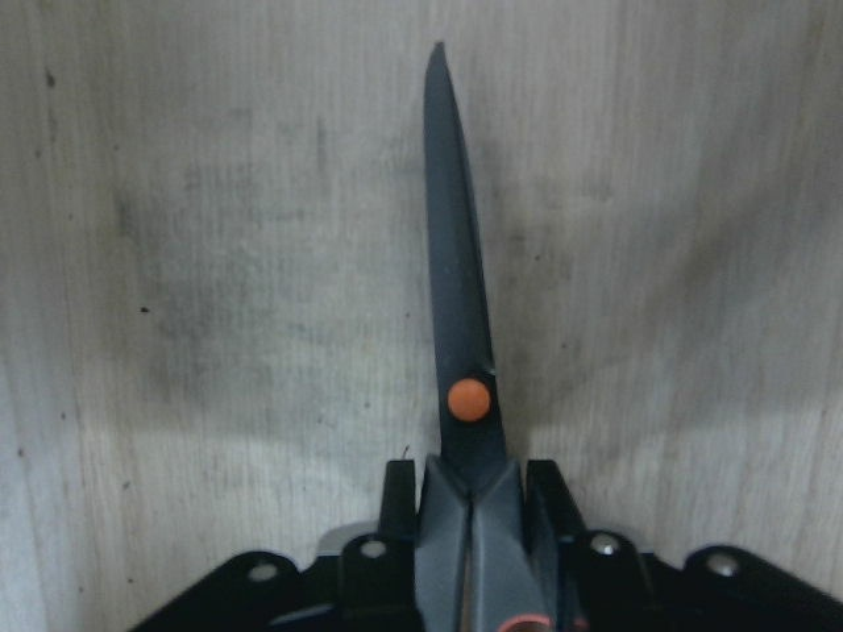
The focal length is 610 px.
- Give the lateral move that would center the gripper on the scissors @ (493, 556).
- The side offset from the fingertips to the scissors @ (493, 556) works out to 0.3 cm to the right.
